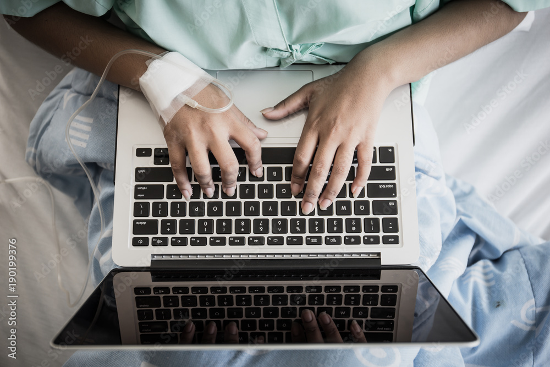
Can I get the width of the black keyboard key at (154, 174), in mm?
About 39 mm.
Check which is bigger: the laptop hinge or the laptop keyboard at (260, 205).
Probably the laptop keyboard.
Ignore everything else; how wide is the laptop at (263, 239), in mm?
304 mm or so.
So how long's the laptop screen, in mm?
Looks like 360 mm.
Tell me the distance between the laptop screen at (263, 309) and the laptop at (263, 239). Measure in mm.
Straight line: 71 mm.
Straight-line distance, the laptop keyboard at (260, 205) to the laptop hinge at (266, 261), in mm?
Estimated: 57 mm.
